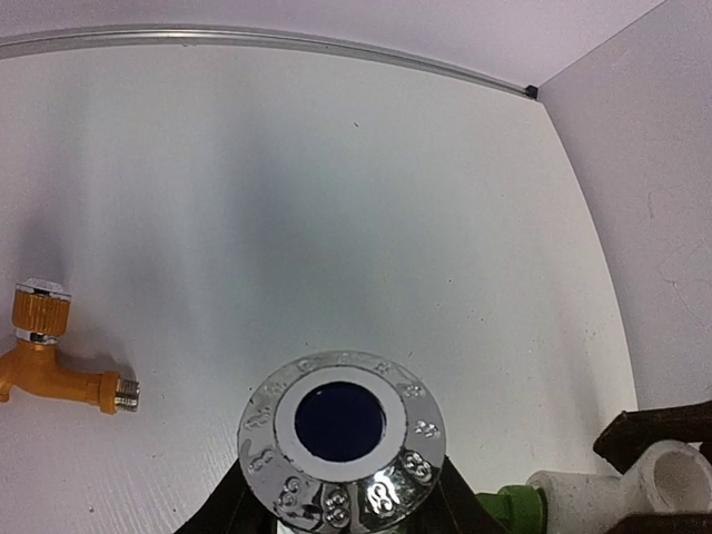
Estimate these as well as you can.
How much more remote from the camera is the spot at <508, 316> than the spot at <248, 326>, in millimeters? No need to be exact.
134mm
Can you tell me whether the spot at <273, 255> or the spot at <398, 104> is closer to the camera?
The spot at <273, 255>
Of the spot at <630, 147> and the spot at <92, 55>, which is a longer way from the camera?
The spot at <630, 147>
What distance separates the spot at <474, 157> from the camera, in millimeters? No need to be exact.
449mm
